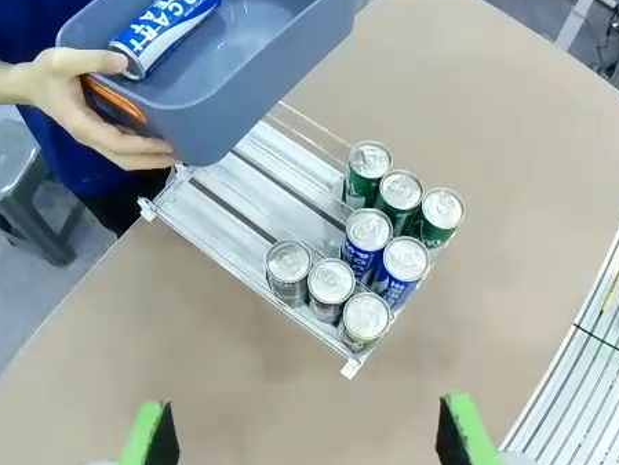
Operator: Need the closer of point <370, 275> and point <42, 319> to the camera.
Robot: That would be point <370, 275>.
Operator: Which one is less deep in the scene, point <481, 280> or point <605, 137>?
Robot: Closer: point <481, 280>
Operator: depth of point <499, 199>
(Unit: cm)
Robot: Somewhere near 72.4 cm.
